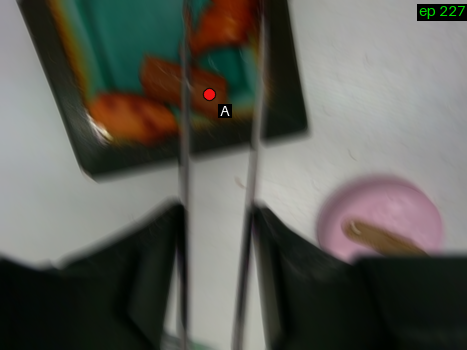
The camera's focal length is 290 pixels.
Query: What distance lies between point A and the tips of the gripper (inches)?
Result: Roughly 4.7 inches
